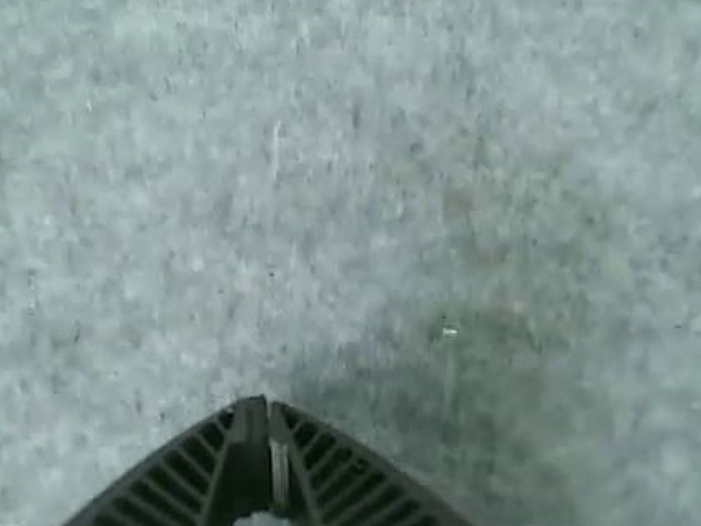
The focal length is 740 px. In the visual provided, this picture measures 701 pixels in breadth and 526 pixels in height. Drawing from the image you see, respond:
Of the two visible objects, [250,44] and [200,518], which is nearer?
[200,518]

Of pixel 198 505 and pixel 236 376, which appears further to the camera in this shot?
pixel 236 376

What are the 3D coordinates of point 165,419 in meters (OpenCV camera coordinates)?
(-0.036, 0.031, 0.143)

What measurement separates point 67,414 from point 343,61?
10.4 centimetres

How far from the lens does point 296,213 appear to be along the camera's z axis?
16.7cm

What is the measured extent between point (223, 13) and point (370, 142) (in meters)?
0.048

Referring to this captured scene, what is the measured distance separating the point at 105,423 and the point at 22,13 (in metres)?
0.100

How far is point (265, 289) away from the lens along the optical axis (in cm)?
15.9

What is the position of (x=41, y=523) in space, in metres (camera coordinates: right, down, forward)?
(-0.057, 0.048, 0.134)

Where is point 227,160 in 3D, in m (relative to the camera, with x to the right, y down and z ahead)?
(-0.028, -0.023, 0.169)

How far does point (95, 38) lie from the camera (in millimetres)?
174

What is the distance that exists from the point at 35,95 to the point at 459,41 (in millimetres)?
103

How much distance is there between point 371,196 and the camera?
17.2 centimetres

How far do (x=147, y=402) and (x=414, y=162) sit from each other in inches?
3.22

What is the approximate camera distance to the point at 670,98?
19.4 centimetres

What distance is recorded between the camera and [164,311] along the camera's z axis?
5.95 inches

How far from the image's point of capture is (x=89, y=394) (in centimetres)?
14.3

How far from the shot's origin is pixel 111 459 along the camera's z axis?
14.0cm

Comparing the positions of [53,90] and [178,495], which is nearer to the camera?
[178,495]

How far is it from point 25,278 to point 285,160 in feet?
0.204

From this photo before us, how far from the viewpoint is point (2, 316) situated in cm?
14.7
